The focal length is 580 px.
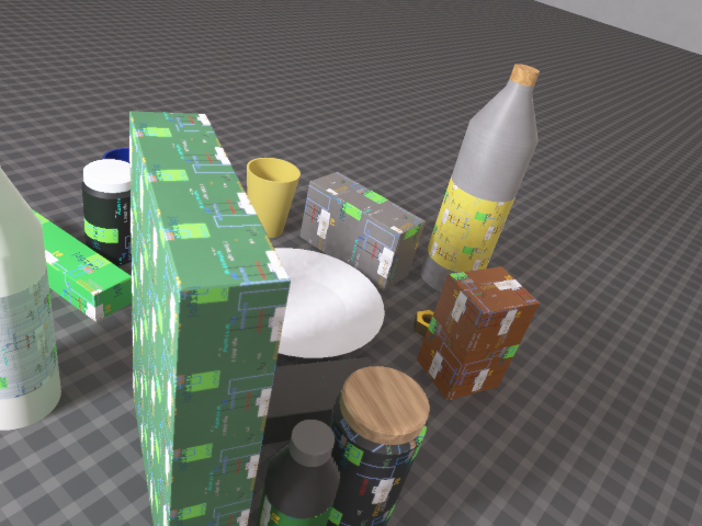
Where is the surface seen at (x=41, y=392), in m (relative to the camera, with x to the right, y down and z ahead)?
(-0.274, 0.115, 0.513)

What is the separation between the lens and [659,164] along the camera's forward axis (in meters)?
1.48

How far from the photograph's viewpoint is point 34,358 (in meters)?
0.49

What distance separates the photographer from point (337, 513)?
47.1 centimetres

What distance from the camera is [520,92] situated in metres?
0.68

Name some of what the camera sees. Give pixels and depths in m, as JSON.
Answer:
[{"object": "box", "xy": [199, 321], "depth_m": 0.276}, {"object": "bottle", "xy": [484, 181], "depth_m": 0.720}]

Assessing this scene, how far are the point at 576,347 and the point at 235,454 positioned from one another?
1.863ft

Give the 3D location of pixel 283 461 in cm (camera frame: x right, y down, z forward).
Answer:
(-4.7, 14.0, 40.9)

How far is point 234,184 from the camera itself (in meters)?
0.35

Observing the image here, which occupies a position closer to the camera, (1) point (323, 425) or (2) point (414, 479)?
(1) point (323, 425)

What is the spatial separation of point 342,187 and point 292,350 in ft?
0.89

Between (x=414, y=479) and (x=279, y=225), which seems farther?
(x=279, y=225)

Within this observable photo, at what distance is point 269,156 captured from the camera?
1.06 m

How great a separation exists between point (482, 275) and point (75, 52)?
1.12m

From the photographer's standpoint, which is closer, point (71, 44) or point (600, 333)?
point (600, 333)

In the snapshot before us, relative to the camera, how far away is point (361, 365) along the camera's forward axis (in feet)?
2.01

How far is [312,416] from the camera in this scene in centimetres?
55.2

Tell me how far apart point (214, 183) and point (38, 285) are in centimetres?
21.2
